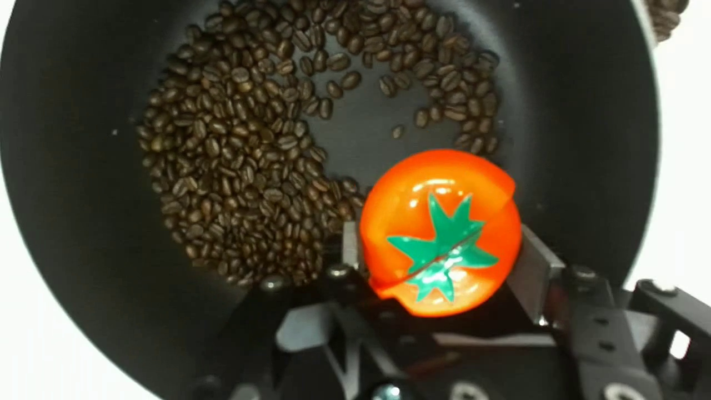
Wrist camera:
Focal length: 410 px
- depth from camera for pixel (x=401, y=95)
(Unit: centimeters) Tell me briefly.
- 23.3cm, roughly.
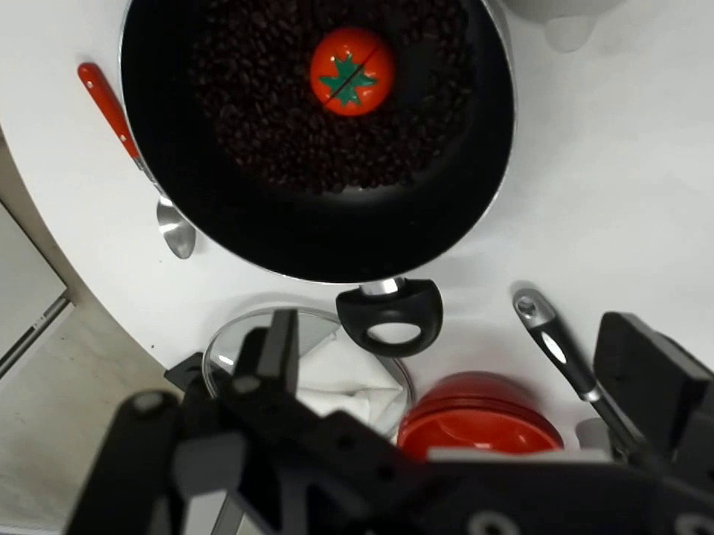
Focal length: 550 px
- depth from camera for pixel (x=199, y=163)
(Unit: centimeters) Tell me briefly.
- 43.3cm, roughly.
